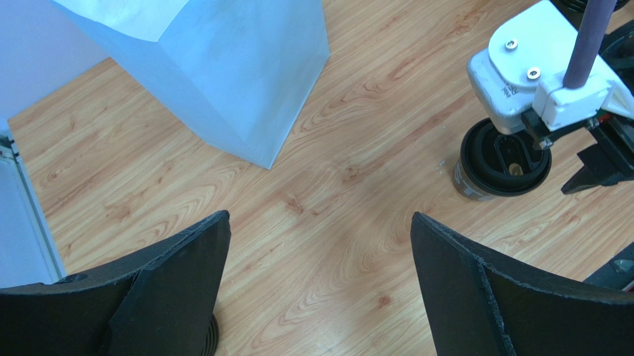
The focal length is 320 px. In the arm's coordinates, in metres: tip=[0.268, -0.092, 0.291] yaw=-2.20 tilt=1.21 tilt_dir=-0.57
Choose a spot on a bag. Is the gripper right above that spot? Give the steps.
Bag: at (225, 57)
Going straight down, the gripper lands at: (350, 266)
Offset right in the image ≈ -0.093 m
Offset up in the image ≈ 0.157 m
Image right, in the arm's axes = (cos(yaw), sin(yaw)) = (cos(-2.20), sin(-2.20)) = (-0.589, -0.808)
Image up, in the arm's axes = (-sin(yaw), cos(yaw)) = (0.808, -0.589)
Move = offset right × image right + offset up × image up = -0.093 × (-0.589, -0.808) + 0.157 × (0.808, -0.589) = (0.182, -0.017) m
Goal = tip + move = (0.268, -0.092) + (0.182, -0.017) = (0.450, -0.109) m
Length of the move = √(0.182² + (-0.017)²) = 0.183 m
Lined up (within 0.02 m)? 0.183 ≥ 0.02, so no
